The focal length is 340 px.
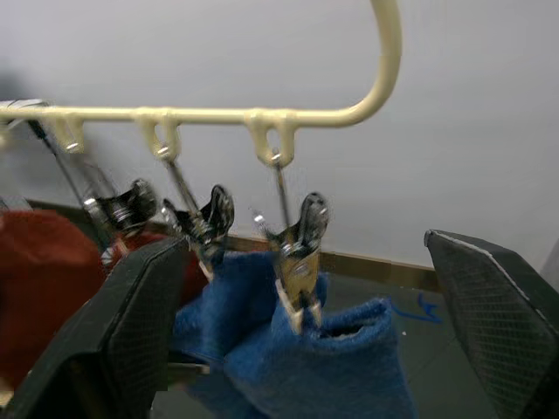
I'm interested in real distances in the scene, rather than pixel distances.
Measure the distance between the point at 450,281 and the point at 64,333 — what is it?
0.091m

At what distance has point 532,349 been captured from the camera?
0.064m

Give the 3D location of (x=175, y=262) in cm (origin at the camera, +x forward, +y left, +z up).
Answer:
(9.3, 2.8, -1.5)

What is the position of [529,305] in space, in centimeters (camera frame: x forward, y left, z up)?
(6.5, -4.8, -1.9)

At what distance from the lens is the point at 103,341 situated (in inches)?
2.37

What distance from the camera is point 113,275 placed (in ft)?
0.247

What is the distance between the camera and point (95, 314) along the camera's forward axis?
6.5 cm

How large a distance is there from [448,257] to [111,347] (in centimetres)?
8.3

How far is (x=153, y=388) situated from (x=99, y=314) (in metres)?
0.023

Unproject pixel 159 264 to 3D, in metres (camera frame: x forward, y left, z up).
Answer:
(0.082, 0.029, -0.014)

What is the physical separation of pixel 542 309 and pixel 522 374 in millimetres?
13

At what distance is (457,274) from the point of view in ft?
0.289

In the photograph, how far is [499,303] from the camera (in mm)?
72

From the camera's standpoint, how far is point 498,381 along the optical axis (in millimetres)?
71

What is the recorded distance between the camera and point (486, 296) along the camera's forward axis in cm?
7.6

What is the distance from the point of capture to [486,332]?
0.075 metres
